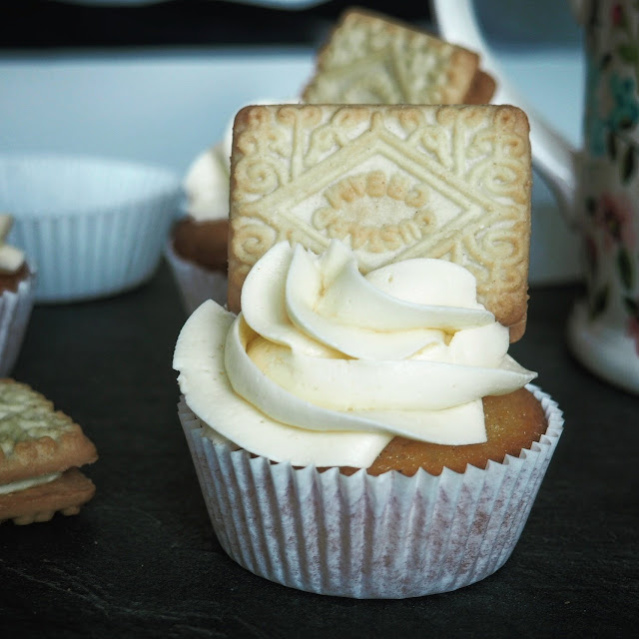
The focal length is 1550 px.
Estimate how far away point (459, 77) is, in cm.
33.2
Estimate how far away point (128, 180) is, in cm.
44.9
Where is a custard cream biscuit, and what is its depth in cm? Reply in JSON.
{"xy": [386, 189], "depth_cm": 27.9}
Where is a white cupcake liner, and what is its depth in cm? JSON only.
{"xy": [367, 518], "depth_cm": 26.5}
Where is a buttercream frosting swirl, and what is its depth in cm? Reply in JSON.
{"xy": [344, 357], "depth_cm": 26.8}
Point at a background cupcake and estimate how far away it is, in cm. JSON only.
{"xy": [205, 225], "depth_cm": 40.0}
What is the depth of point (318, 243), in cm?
28.0
